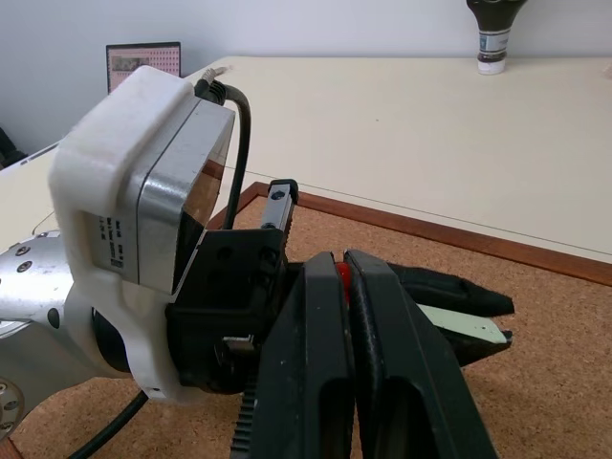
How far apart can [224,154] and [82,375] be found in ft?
0.40

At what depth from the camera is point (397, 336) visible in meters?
0.07

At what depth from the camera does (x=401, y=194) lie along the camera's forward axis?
1.154ft

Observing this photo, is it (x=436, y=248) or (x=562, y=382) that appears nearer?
(x=562, y=382)

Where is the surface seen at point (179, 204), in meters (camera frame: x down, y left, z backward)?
(-0.005, 0.026, -0.081)

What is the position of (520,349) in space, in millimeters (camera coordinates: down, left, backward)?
(68, -124, -207)

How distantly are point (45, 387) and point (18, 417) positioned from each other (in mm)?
19

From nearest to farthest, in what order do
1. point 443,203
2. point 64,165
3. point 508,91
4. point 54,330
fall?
point 64,165, point 54,330, point 443,203, point 508,91

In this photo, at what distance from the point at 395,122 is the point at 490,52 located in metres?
0.19

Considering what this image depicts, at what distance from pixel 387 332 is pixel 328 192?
12.46 inches

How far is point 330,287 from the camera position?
2.97 inches

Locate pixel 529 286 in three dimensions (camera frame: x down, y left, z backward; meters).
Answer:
(0.037, -0.147, -0.238)

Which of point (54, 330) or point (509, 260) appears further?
point (509, 260)

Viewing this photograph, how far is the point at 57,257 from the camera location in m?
0.14

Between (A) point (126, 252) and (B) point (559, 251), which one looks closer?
(A) point (126, 252)

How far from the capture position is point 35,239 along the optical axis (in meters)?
0.16

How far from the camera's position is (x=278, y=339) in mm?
68

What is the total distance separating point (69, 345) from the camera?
0.469 ft

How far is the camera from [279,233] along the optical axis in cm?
13.6

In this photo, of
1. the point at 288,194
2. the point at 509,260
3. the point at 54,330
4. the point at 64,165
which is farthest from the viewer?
the point at 509,260

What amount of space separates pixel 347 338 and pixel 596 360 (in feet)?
0.67

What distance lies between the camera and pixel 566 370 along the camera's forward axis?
0.635ft

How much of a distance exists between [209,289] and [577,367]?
0.20 m
